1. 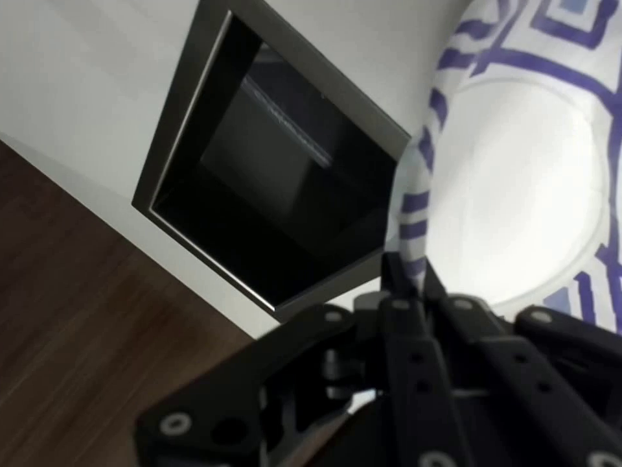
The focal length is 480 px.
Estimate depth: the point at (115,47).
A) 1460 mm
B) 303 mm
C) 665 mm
B)
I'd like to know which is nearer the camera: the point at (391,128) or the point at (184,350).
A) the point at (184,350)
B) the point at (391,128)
B)
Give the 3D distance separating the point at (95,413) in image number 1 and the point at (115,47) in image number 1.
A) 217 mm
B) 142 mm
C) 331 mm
C)
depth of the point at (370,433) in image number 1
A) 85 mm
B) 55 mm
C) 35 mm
A)
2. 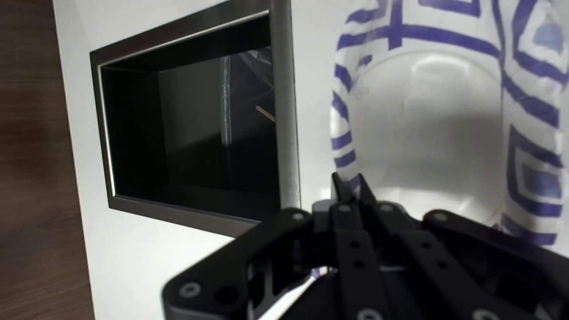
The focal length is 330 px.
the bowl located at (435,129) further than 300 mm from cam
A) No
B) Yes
A)
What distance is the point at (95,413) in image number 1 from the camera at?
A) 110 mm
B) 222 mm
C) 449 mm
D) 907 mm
C)
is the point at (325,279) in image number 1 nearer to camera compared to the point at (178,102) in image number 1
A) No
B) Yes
A)
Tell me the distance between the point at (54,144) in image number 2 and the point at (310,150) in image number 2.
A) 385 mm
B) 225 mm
A)
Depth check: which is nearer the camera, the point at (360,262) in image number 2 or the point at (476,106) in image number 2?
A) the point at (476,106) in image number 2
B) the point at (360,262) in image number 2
B)
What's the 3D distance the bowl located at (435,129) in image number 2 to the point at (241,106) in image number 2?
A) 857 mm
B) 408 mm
B)
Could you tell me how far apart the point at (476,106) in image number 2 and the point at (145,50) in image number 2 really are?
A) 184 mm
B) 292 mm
B)
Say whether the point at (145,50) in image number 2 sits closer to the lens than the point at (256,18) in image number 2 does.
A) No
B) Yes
A)
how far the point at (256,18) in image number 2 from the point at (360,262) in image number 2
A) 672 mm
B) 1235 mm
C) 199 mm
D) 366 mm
C)
